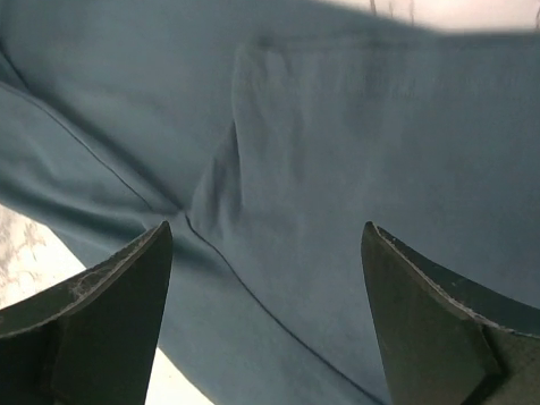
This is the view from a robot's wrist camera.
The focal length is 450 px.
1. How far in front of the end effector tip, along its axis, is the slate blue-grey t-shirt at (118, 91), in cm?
17.0
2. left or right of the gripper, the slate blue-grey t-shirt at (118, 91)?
left
